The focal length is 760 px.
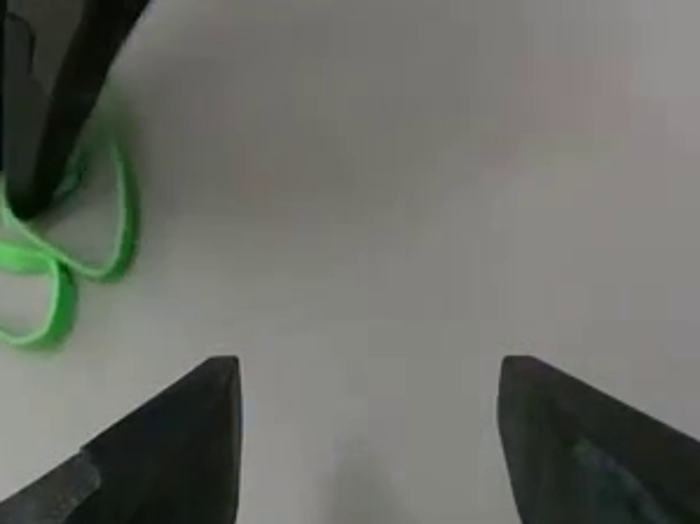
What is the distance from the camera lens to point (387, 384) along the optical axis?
0.506 feet

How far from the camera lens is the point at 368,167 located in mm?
179

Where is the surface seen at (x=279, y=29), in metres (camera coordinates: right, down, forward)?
(-0.019, -0.062, 0.201)

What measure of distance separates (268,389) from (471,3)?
115mm

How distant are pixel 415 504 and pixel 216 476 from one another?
6.6 cm

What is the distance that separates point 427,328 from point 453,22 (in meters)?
0.09

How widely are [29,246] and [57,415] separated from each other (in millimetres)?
43

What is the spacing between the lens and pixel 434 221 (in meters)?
0.17

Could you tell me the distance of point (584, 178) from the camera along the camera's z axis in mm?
174

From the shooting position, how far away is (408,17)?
20.0cm

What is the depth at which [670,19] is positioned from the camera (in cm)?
19.4

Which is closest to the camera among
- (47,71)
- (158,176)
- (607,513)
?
(607,513)

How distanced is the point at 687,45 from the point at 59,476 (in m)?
0.18

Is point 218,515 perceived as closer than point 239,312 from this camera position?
Yes

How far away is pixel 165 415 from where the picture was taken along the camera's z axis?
8.4 cm

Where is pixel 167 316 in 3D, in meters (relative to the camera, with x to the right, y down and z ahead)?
(-0.040, 0.012, 0.164)

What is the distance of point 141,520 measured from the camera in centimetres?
6.2

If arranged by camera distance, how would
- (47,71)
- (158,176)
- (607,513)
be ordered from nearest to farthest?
(607,513), (47,71), (158,176)

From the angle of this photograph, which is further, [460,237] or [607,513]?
[460,237]

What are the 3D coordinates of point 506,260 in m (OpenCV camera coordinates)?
(0.033, 0.000, 0.165)

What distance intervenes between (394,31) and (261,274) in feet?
0.25

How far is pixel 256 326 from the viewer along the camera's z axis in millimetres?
161
